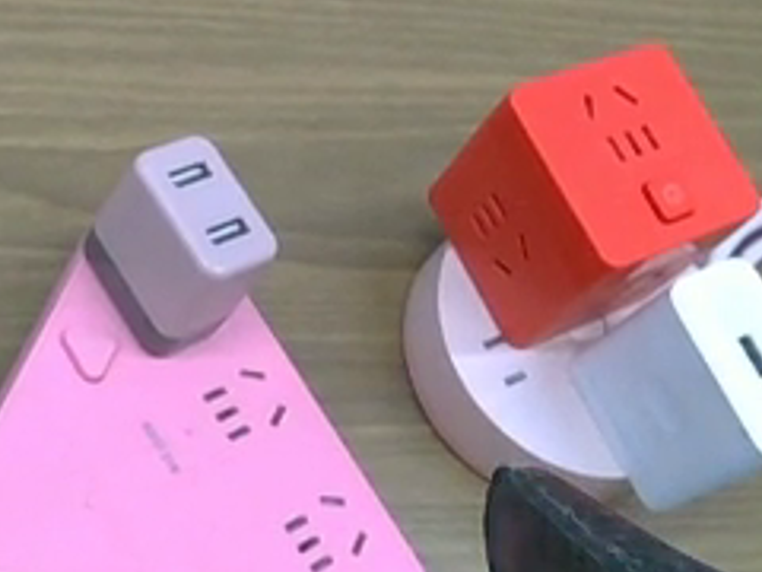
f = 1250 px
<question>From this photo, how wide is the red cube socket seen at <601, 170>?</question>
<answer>Roughly 8.0cm</answer>
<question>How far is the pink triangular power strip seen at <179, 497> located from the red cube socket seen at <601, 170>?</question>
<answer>Roughly 14.4cm</answer>
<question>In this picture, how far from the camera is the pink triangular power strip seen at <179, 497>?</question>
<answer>Roughly 32.4cm</answer>
